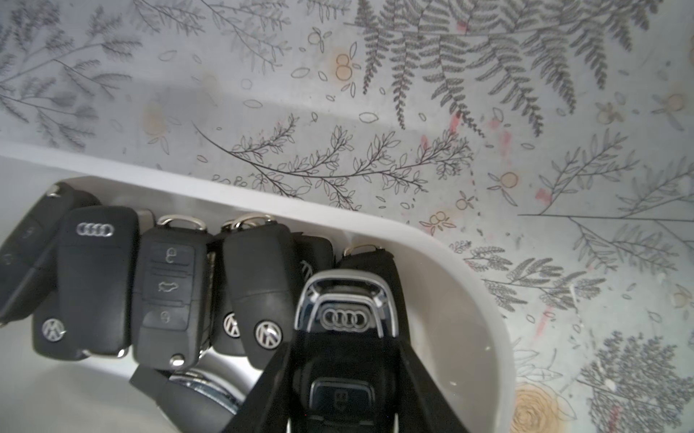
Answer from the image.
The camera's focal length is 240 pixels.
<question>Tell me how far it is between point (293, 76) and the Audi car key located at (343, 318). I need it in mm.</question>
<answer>123 millimetres</answer>
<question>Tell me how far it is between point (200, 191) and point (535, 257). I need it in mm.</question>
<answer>163 millimetres</answer>
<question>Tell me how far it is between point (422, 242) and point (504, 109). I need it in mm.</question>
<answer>105 millimetres</answer>
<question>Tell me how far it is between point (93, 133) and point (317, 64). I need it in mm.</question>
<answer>143 millimetres</answer>
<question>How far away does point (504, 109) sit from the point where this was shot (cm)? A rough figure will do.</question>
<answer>13 centimetres</answer>
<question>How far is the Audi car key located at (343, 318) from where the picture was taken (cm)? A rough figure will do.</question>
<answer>8 centimetres</answer>
